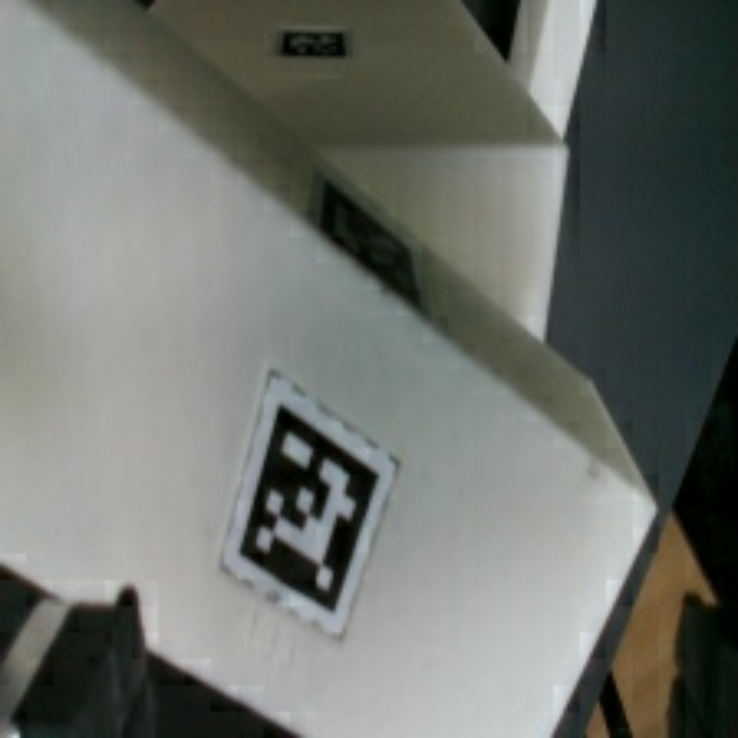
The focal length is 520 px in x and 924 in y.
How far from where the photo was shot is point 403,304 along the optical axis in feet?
0.282

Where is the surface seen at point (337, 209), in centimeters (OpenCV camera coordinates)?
(-0.7, -1.6, 9.6)

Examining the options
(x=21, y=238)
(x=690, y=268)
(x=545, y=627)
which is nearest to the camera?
(x=21, y=238)

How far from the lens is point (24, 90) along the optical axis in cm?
7.5

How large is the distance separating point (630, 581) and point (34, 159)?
38.1 centimetres

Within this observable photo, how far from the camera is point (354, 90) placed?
5.46 inches

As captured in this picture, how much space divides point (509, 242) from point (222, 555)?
75 mm

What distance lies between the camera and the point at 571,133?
0.264 metres

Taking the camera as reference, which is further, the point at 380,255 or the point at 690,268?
the point at 690,268

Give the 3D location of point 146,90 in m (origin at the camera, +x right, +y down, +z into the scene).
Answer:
(-0.033, -0.022, 0.076)

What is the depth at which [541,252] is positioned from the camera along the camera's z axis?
0.409ft

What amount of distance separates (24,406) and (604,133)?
26.1 cm

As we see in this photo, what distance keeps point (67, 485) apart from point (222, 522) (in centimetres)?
2.6

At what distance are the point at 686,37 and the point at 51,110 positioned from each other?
27.9 cm

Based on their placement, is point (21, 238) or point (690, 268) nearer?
point (21, 238)

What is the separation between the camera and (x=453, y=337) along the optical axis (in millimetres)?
89

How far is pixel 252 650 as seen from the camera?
100mm

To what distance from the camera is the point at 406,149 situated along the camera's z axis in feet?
0.380

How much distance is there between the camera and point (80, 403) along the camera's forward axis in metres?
0.086

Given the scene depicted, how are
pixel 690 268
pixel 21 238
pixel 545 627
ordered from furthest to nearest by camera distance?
1. pixel 690 268
2. pixel 545 627
3. pixel 21 238

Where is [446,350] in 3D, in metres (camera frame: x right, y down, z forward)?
(0.012, -0.001, 0.088)

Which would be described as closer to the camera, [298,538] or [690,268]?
[298,538]

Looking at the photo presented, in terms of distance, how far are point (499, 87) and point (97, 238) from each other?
10.6cm
